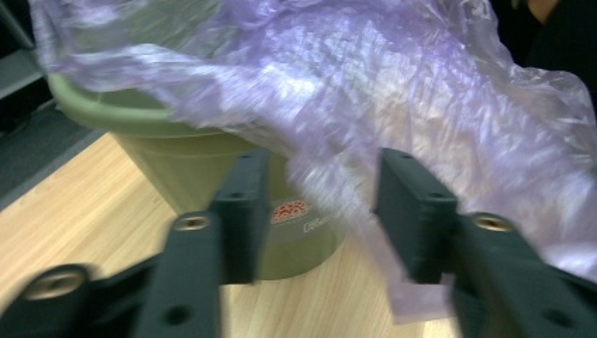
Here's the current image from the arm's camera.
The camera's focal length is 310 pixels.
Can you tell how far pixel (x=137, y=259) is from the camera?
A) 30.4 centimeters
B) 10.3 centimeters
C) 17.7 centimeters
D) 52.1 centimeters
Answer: A
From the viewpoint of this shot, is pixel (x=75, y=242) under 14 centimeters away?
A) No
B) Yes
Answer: A
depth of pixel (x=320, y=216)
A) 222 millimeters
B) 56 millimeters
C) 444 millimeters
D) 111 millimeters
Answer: A
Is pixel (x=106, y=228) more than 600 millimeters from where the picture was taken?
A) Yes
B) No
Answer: B
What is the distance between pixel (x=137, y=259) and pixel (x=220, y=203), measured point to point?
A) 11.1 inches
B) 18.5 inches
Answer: A
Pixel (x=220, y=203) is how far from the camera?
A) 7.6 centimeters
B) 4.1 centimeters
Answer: A
